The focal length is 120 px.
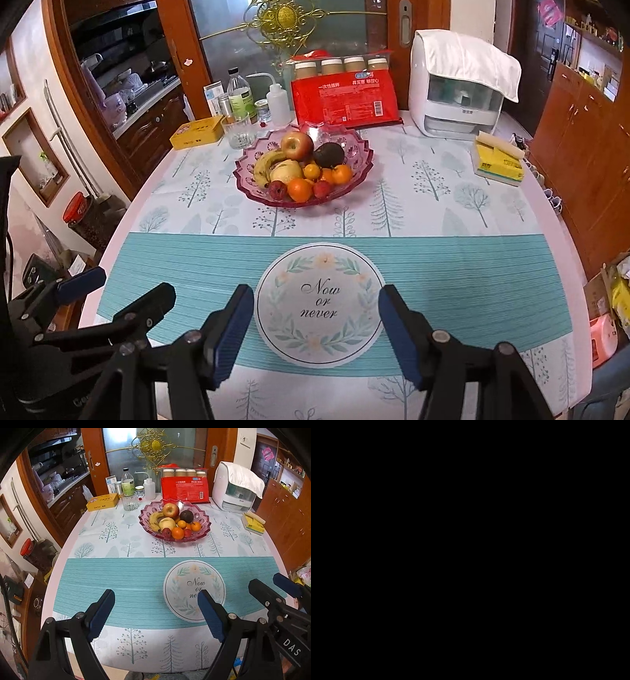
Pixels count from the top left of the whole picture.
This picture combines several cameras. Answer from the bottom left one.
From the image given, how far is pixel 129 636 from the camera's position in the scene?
0.27m

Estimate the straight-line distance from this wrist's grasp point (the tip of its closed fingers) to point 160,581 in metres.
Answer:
0.23

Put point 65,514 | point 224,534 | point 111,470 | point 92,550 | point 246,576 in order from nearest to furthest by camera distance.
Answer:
point 246,576 → point 92,550 → point 224,534 → point 111,470 → point 65,514

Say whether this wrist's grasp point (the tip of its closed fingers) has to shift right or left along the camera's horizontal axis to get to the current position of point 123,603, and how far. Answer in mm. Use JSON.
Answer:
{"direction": "left", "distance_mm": 90}

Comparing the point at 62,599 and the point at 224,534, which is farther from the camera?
the point at 224,534

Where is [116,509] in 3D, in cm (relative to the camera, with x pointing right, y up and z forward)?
(-21.0, 27.3, 59.1)

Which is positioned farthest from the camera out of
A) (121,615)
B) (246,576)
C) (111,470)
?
(111,470)

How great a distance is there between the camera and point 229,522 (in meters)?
0.52

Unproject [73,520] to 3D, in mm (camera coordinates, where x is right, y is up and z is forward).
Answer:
(-1128, 535, 1326)

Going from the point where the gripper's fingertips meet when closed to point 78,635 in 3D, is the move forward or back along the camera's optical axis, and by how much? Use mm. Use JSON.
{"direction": "back", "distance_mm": 78}

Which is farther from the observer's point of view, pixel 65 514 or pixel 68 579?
pixel 65 514

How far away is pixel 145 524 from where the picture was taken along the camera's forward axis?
0.41 meters

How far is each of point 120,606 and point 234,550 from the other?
0.48 metres

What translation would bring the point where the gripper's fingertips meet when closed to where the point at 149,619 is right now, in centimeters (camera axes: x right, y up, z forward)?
(-1.5, -12.8, 16.4)

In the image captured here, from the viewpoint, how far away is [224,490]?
479 millimetres

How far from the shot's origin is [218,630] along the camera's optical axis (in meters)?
0.07

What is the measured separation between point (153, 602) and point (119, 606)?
9.9 cm

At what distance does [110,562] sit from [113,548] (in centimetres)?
6.1

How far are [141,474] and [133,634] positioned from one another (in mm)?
822

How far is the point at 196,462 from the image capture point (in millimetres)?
536

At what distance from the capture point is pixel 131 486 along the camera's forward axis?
577 mm

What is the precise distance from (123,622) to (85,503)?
6.289 ft

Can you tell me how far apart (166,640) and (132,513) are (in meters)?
0.56

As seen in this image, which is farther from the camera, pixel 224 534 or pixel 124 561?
pixel 224 534

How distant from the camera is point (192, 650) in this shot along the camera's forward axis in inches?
9.34

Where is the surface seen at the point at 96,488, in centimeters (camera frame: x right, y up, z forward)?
(-41.6, 50.9, 66.6)

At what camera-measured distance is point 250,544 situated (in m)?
0.44
